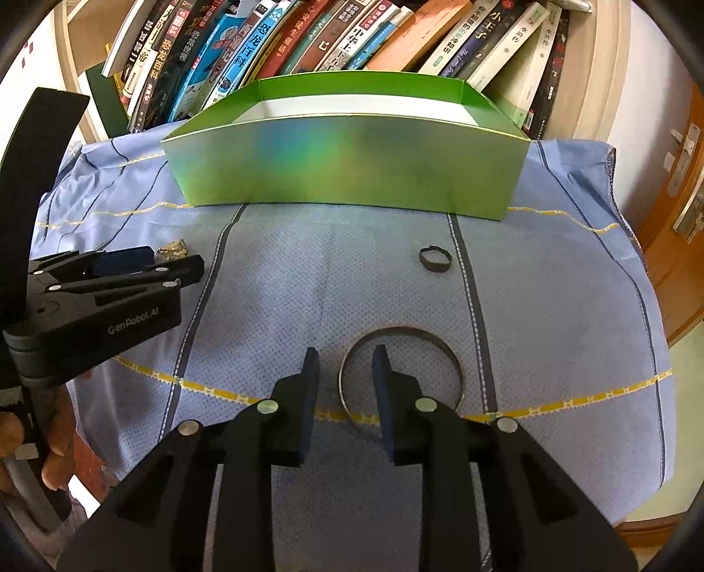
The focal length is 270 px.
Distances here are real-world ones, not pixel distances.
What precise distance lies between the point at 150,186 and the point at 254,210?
197 millimetres

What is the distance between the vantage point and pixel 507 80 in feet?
0.790

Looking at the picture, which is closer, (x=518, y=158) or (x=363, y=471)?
(x=363, y=471)

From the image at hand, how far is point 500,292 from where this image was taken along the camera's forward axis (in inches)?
5.82

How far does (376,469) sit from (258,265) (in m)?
0.136

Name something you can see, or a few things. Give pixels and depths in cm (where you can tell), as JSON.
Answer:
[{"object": "small dark ring", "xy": [435, 259]}, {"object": "handle", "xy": [691, 226]}, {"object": "silver bangle", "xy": [402, 331]}, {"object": "box", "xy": [352, 163], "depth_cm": 16.7}]

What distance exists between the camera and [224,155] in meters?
0.169

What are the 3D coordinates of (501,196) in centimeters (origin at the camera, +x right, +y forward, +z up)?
(11.1, 16.5, 6.6)

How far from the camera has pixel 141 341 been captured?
86 millimetres

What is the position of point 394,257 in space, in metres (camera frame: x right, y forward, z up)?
(0.030, 0.168, 0.018)

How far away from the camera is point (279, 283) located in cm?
16.1

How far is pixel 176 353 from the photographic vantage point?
134 mm

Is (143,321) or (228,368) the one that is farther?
(228,368)

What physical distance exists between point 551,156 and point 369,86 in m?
0.248

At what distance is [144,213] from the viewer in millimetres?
225

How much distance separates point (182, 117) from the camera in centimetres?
32.3

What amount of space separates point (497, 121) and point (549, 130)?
0.664 ft
